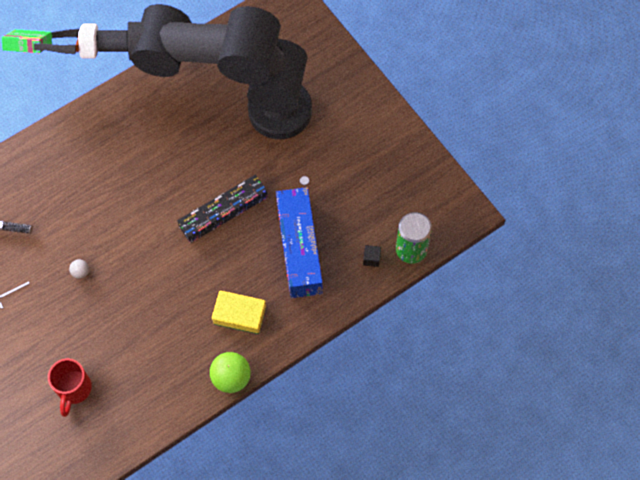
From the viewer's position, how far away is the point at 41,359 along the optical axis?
236.6 centimetres

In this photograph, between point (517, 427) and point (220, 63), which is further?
point (517, 427)

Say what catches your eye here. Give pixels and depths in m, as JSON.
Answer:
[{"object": "block", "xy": [372, 256], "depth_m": 2.412}, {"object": "bolt", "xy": [16, 227], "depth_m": 2.452}]

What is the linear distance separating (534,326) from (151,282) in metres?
1.183

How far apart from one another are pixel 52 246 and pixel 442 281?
1168 mm

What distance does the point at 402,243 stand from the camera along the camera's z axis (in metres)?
2.365

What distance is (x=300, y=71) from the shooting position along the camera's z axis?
242.1 cm

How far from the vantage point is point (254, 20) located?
2315 millimetres

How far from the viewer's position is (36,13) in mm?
3550

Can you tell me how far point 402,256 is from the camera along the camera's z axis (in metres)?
2.421

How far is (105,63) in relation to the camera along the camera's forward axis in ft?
11.412

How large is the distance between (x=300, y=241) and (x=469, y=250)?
3.147ft

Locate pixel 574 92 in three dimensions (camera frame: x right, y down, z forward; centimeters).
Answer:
(74.9, -43.4, 342.7)

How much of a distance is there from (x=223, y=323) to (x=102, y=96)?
0.617m

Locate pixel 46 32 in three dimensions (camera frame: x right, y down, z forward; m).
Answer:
(-0.588, -0.446, 2.503)

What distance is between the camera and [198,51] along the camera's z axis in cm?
239.5

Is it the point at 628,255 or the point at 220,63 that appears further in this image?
the point at 628,255
